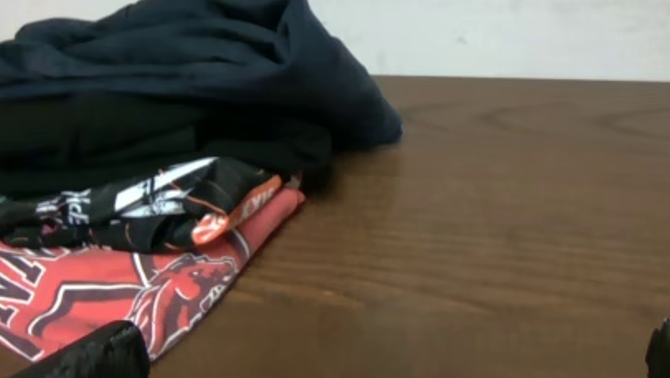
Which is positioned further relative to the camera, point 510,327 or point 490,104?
point 490,104

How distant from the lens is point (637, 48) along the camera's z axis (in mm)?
542

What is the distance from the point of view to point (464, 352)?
0.970 ft

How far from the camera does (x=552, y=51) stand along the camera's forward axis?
0.562 metres

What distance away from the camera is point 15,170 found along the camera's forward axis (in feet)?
1.119

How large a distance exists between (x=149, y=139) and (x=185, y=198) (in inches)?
2.17

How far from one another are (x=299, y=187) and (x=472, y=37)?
10.90 inches

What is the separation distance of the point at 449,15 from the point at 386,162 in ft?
0.691

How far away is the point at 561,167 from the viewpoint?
1.423ft

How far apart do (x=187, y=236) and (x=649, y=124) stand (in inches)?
16.81

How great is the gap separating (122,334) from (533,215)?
0.345 m

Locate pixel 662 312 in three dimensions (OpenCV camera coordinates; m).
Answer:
(0.196, 0.075, 0.302)

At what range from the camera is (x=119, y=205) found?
1.067 feet

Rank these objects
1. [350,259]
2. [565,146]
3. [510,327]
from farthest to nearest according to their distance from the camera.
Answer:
[565,146] → [350,259] → [510,327]

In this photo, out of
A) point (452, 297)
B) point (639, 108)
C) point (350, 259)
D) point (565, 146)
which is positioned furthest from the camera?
point (639, 108)

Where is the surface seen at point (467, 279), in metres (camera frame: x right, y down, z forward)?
(0.086, 0.058, 0.339)

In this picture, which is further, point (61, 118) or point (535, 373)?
point (61, 118)

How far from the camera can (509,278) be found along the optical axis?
33.7 centimetres

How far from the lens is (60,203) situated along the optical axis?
325 millimetres

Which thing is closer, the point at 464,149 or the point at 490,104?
the point at 464,149

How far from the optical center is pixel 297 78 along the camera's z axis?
0.327m

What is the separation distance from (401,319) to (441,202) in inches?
4.72

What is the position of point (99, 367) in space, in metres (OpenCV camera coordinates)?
(-0.035, 0.027, 0.087)
